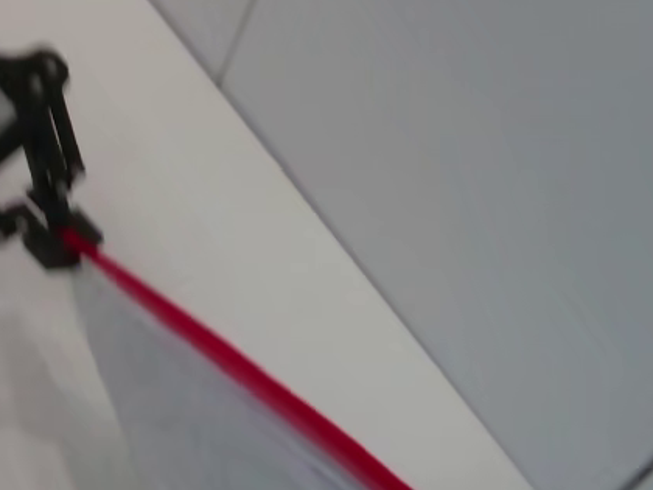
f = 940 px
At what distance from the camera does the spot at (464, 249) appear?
Approximately 52 centimeters
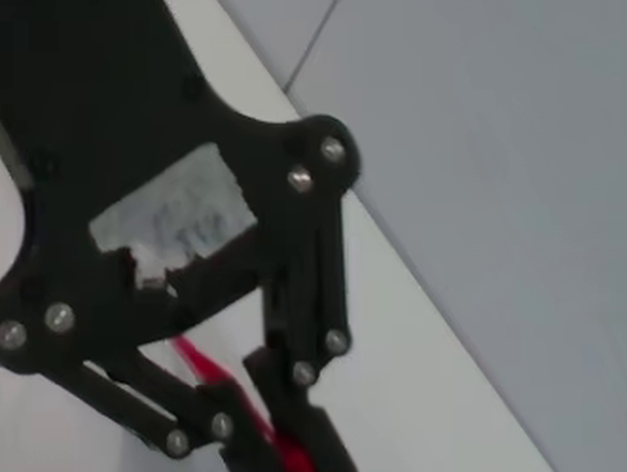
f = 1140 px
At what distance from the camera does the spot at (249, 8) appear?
Approximately 69 centimeters
